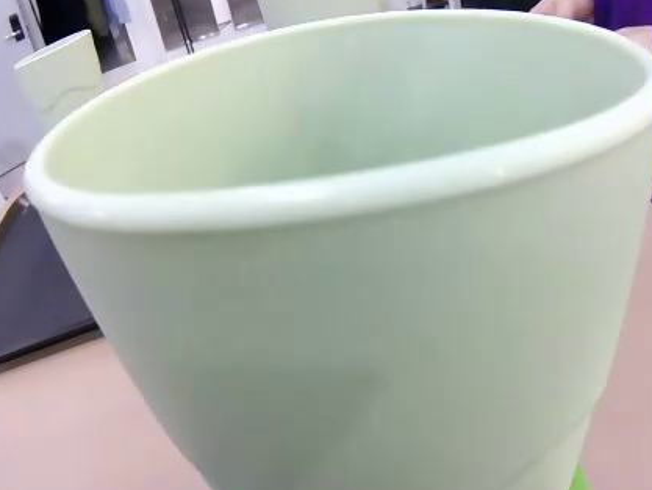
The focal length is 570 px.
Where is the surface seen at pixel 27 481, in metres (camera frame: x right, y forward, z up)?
(-0.171, 0.268, -0.124)

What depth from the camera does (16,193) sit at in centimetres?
64.3

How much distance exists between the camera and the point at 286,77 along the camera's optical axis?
112 mm

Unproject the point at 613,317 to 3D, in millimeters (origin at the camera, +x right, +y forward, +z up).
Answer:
(36, 65, -9)

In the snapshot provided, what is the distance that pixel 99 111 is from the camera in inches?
3.49

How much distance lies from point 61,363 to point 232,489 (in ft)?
1.05

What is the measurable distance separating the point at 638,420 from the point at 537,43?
187 mm

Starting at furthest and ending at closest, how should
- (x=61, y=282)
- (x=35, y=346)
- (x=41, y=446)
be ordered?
(x=61, y=282) > (x=35, y=346) > (x=41, y=446)

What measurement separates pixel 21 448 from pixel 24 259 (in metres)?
0.25

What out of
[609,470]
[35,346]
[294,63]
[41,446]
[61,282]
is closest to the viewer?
[294,63]

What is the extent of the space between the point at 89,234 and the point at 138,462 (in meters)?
0.24

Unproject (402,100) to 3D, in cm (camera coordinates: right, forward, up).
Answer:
(1.5, 11.2, 2.9)

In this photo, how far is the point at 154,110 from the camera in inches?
3.88

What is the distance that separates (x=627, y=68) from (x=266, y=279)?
0.189 ft

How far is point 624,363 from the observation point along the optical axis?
0.23 m

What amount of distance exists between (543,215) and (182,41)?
428.5 centimetres

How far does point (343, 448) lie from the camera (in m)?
0.06

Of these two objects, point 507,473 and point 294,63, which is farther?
point 294,63

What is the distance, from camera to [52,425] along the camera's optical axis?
0.987 feet

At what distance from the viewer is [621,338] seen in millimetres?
245

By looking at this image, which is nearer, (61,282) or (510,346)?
(510,346)

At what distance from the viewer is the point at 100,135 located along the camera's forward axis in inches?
3.48
